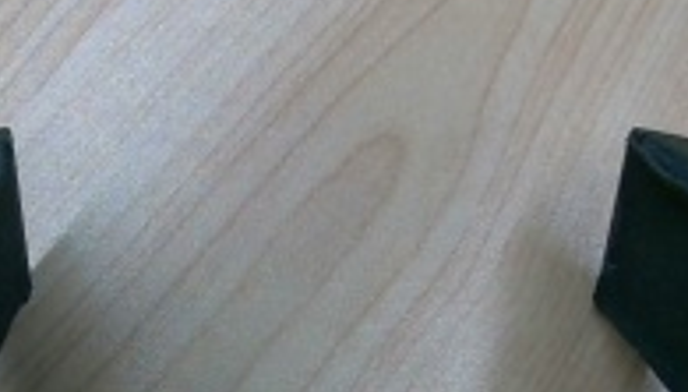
From the lens, the surface at column 276, row 82 is about 119 mm away.
Looking through the camera, the surface at column 26, row 347 is about 100 mm away.
In camera coordinates, the surface at column 333, row 386 has a depth of 102 mm.
